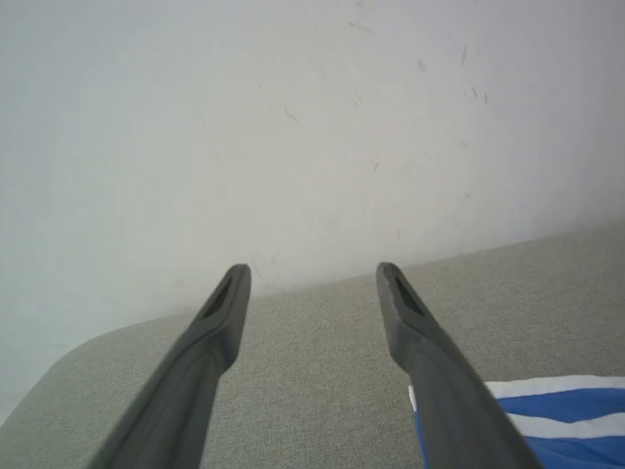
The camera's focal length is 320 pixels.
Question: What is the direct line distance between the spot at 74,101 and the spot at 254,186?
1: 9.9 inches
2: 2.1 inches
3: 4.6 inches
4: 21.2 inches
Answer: 1

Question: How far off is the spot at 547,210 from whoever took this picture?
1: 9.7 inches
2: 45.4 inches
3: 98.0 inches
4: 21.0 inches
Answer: 4

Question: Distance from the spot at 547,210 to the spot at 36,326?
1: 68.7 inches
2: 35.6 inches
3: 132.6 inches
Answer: 2

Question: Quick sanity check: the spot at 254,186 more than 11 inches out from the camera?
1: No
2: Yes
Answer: 2

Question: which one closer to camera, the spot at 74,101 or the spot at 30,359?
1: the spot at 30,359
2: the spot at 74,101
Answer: 2

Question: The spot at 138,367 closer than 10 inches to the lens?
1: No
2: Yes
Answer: 1

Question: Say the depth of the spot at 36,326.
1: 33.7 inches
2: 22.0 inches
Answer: 2

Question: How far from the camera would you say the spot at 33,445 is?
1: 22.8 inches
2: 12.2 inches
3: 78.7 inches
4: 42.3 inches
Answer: 2

